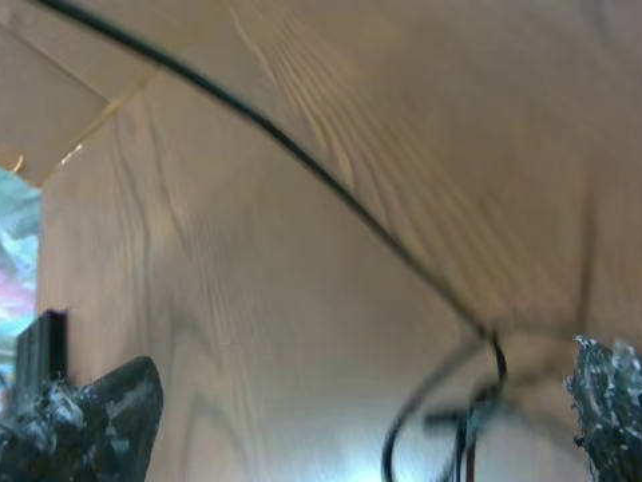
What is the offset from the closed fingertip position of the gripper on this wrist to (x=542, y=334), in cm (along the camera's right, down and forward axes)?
(12.7, 2.2, 15.7)

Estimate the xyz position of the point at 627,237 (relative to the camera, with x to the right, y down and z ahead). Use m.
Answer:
(0.185, -0.002, 0.247)

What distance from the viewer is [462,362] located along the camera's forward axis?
27.2 cm

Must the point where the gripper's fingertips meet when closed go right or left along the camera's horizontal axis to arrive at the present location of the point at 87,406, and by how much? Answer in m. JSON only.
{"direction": "left", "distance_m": 0.048}

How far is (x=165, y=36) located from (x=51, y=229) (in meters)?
0.36

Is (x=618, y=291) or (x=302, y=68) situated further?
(x=302, y=68)

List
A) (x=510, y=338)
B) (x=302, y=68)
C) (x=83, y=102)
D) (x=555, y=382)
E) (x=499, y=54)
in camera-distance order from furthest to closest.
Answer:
(x=83, y=102) > (x=302, y=68) > (x=499, y=54) > (x=510, y=338) > (x=555, y=382)

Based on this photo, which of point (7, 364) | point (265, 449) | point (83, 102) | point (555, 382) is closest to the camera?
point (555, 382)

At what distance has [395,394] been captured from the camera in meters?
0.29

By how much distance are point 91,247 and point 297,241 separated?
356mm

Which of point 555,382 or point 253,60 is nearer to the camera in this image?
point 555,382

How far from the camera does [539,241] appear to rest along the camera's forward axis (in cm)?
27.6

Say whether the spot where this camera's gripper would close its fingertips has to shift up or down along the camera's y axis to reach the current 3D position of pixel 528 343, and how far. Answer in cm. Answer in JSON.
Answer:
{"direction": "down", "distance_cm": 2.8}

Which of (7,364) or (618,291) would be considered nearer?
(618,291)

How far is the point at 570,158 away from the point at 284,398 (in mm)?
272

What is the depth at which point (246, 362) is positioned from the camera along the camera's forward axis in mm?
372

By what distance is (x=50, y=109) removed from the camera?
75.2 centimetres

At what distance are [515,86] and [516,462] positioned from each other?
27.4cm

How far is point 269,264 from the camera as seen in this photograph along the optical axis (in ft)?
1.33

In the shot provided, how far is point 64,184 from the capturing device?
2.473 ft

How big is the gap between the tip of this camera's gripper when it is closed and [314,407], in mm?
239

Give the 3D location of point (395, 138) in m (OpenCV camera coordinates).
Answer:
(0.067, -0.092, 0.386)

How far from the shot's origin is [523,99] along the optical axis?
32.8cm

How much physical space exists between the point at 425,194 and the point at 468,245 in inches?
2.37

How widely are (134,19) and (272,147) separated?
0.41 m

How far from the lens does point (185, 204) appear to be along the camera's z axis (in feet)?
1.73

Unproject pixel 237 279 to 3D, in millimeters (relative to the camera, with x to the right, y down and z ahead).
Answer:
(-79, 36, 422)
